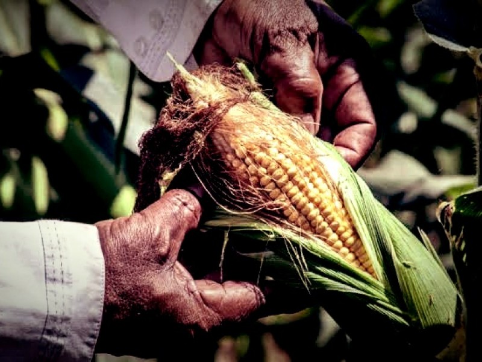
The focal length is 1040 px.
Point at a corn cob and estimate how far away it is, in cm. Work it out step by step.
Pixel: (302, 209)
Opposite edges: (167, 100), (449, 336)
Apparent size = √((449 - 167)² + (336 - 100)²) = 368 px
Real size ≈ 24.5 cm
Distance = focal length · real size / apparent size = 1040 · 24.5 / 368 = 69.2 cm
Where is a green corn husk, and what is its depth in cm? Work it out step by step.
Pixel: (320, 269)
Opposite edges: (175, 84), (447, 342)
Apparent size = √((447 - 175)² + (342 - 84)²) = 375 px
Real size ≈ 25.0 cm
Distance = focal length · real size / apparent size = 1040 · 25.0 / 375 = 69.3 cm
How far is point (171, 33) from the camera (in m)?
0.899
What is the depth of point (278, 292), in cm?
70.4
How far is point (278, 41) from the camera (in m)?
0.790
